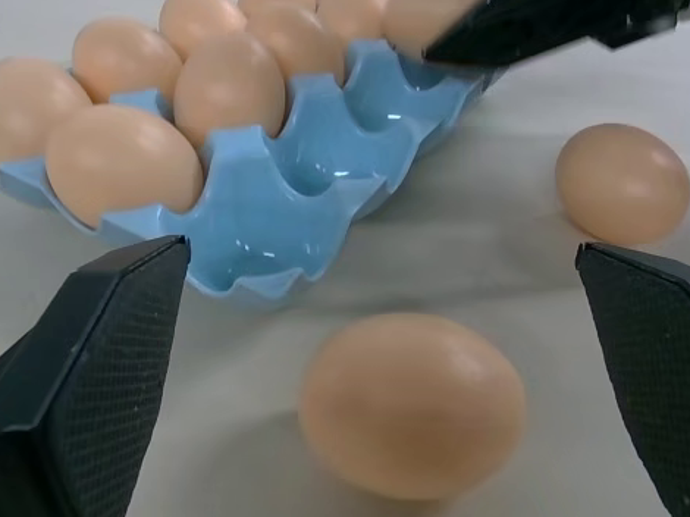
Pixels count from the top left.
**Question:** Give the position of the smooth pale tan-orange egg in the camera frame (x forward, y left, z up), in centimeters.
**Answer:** (11.4, -1.3, -3.6)

